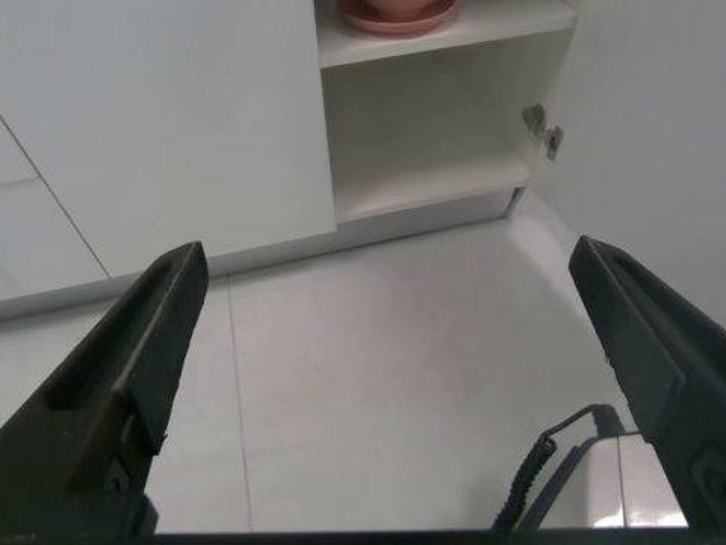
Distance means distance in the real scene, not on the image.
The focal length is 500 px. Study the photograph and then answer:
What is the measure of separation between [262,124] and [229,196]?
127mm

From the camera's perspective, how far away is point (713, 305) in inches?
24.27

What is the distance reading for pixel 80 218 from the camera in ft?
2.267

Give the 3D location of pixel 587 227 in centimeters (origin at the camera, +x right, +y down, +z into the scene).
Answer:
(35.7, -7.2, 79.6)

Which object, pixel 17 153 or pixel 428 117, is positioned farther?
pixel 428 117

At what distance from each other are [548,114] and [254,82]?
47.1 centimetres

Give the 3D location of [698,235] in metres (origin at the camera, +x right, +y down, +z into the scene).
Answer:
(0.409, -0.045, 0.609)

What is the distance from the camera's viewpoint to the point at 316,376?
791mm

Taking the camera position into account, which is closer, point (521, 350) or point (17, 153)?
point (17, 153)

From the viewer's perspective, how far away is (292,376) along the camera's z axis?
0.791 meters

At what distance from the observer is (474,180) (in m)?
0.897

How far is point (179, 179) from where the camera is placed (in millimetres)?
687

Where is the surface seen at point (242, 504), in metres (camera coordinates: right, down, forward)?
(-0.166, 0.318, 0.670)

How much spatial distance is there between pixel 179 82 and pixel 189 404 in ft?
1.541

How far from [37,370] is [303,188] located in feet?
1.752

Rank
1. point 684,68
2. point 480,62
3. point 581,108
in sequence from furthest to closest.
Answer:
point 480,62 → point 581,108 → point 684,68

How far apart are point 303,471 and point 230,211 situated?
1.304ft

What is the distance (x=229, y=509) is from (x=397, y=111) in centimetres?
79.6

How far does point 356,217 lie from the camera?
0.856 metres

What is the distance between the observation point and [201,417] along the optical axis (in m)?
0.751

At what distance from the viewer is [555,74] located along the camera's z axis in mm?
759

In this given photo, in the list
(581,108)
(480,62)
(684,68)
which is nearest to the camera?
(684,68)

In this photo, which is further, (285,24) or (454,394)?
(454,394)
